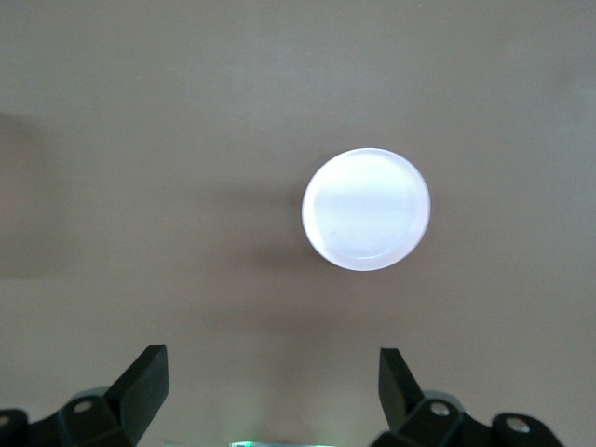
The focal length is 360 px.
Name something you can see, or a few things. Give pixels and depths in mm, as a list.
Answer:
- pink plate [365,209]: 540 mm

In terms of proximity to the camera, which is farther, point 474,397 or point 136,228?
point 474,397

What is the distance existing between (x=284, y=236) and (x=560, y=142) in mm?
428

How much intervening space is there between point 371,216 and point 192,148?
0.927ft

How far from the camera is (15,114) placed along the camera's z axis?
1.689 feet

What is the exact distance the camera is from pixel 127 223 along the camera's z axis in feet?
1.820

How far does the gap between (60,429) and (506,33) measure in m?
0.609

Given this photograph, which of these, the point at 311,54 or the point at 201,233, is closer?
the point at 311,54

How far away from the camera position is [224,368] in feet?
2.024

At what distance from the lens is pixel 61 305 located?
59.0 cm

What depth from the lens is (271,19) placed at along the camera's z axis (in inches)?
19.05

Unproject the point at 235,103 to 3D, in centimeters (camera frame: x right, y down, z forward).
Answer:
(-9.3, -17.2, 51.0)

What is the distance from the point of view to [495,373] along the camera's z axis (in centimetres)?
61.6

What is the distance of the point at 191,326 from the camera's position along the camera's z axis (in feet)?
1.960

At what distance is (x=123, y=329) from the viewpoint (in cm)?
60.0

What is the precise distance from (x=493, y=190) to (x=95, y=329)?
2.218 feet

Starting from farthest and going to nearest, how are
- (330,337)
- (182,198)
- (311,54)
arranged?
(330,337)
(182,198)
(311,54)

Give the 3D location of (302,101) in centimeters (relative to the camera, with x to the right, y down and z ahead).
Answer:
(0.2, -17.5, 50.9)
